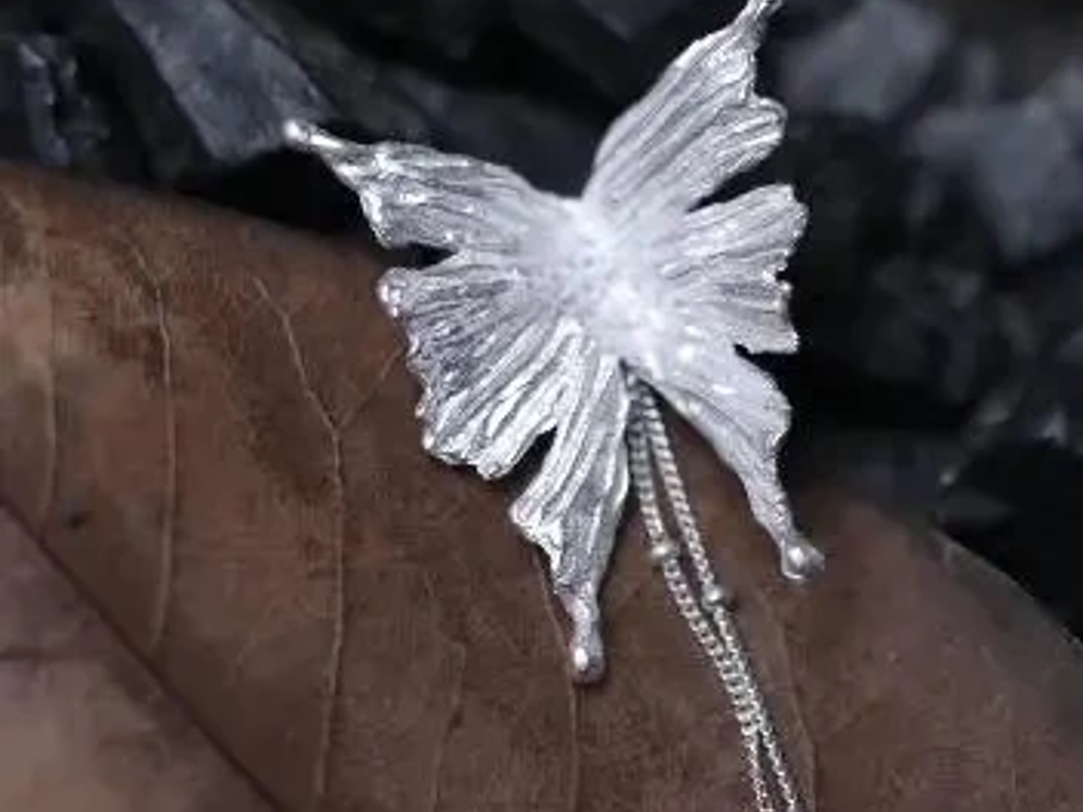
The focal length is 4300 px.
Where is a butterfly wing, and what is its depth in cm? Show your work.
Position in the image: (715, 247)
Opposite edges: (690, 50), (789, 567)
Span in the image = √((789 - 690)² + (567 - 50)²) = 526 px
True span ≈ 2.5 cm
Distance from the camera = focal length × true span / span in the image = 4300 × 2.5 / 526 = 20.4 cm
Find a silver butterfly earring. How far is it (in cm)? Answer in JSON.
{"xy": [598, 401], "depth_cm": 20.1}
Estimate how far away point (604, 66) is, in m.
0.222
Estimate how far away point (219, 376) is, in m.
0.189
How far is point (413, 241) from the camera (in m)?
0.199
